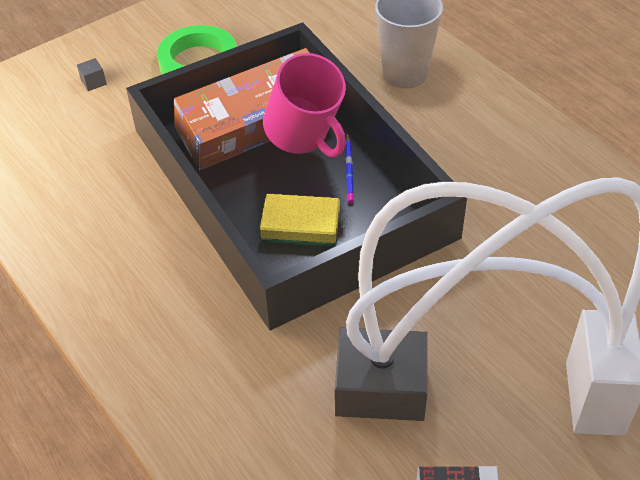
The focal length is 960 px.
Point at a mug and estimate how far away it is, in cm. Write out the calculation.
Position in the image: (310, 93)
Edges: (303, 152), (305, 53)
Apparent size = sqrt((305 - 303)**2 + (152 - 53)**2) = 99 px
Actual size ~ 12.1 cm
Distance from the camera = focal length * actual size / apparent size = 960 * 12.1 / 99 = 117.3 cm
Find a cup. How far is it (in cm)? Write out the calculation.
Position in the image: (405, 41)
Edges: (380, 44), (434, 44)
Apparent size = 434 - 380 = 54 px
Actual size ~ 7.1 cm
Distance from the camera = focal length * actual size / apparent size = 960 * 7.1 / 54 = 126.2 cm
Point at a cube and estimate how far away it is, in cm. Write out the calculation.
Position in the image: (91, 74)
Edges: (87, 61), (96, 88)
Apparent size = sqrt((96 - 87)**2 + (88 - 61)**2) = 28 px
Actual size ~ 3.8 cm
Distance from the camera = focal length * actual size / apparent size = 960 * 3.8 / 28 = 130.3 cm
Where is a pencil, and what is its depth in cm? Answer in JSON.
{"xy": [349, 171], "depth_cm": 120.5}
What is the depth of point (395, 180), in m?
1.20
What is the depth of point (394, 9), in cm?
130.1
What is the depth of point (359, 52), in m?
1.38
